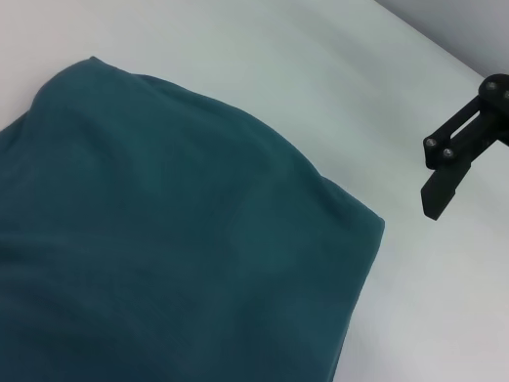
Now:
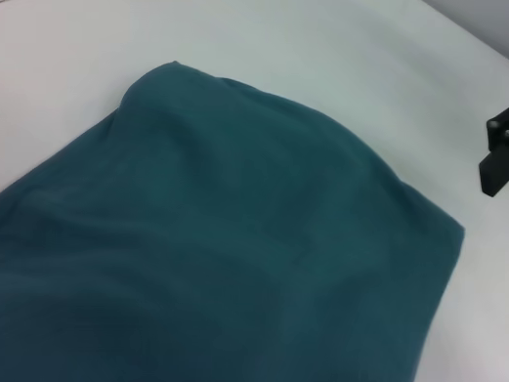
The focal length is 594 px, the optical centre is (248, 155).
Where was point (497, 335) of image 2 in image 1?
[416, 323]
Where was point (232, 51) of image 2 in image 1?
[155, 43]
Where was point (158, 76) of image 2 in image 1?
[71, 76]
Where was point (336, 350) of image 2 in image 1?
[251, 357]
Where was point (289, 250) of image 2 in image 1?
[205, 257]
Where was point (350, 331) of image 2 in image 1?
[265, 336]
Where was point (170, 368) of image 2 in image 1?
out of view
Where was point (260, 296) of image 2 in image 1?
[173, 308]
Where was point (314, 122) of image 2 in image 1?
[234, 121]
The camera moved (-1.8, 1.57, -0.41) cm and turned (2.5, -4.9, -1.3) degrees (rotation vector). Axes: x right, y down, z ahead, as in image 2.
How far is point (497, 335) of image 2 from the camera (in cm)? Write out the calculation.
Same point in image 1: (416, 323)
Lens distortion: small
Corrected for the turn = (416, 323) rotated by (-2.5, 4.9, 1.3) degrees = (471, 361)
Disparity in x = 471 − 497 = -26 px
Pixels from centre = 471 − 248 = 223 px
Depth = (focal length × move right − pixels from centre × move ahead) ÷ disparity = (594 × (-1.8) − 223 × (-0.41)) ÷ (-26) = (-1069.2 − (-91.43)) ÷ (-26) = -977.77 ÷ (-26) = 37.6 cm
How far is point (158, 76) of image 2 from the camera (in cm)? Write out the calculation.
Same point in image 1: (71, 76)
Lens distortion: small
Corrected for the turn = (71, 76) rotated by (-2.5, 4.9, 1.3) degrees = (127, 100)
Disparity in x = 127 − 158 = -31 px
Pixels from centre = 127 − 248 = -121 px
Depth = (focal length × move right − pixels from centre × move ahead) ÷ disparity = (594 × (-1.8) − (-121) × (-0.41)) ÷ (-31) = (-1069.2 − 49.61) ÷ (-31) = -1118.81 ÷ (-31) = 36.1 cm
